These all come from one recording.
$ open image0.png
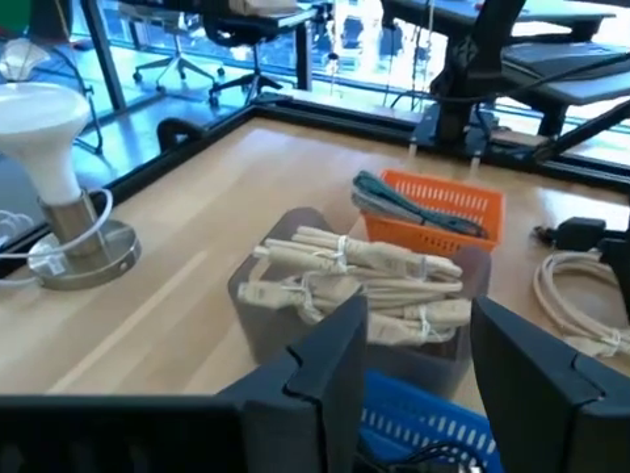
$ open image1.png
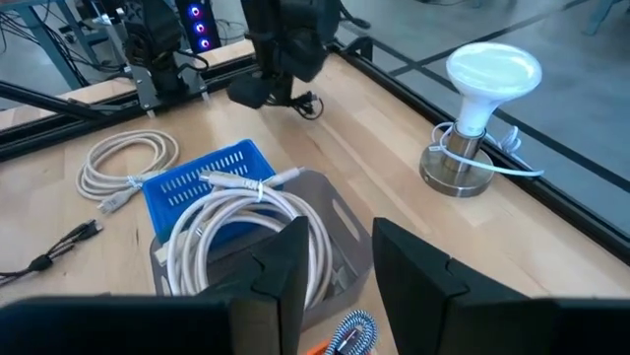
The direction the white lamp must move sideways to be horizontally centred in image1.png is left.
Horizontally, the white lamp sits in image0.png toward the left.
